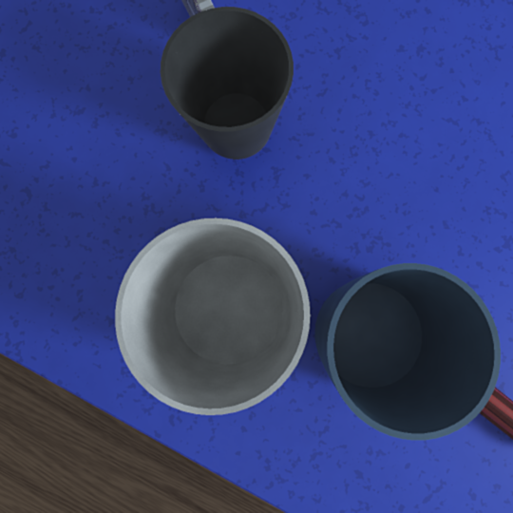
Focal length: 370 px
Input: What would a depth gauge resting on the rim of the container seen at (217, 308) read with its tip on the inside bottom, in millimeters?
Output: 94
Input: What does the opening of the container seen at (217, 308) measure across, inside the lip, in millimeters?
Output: 103
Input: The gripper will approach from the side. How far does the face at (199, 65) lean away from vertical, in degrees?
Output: 9
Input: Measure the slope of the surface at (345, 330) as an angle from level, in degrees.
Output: 0
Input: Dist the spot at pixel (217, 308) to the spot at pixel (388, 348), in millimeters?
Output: 142
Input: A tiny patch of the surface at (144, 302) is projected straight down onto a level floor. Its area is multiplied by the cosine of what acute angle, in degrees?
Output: 86
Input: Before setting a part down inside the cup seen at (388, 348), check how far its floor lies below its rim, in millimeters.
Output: 88
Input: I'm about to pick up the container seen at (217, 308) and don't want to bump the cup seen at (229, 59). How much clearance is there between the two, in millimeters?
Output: 60
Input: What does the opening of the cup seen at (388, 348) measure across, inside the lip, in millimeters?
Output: 92
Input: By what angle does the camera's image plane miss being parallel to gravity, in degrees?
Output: 83
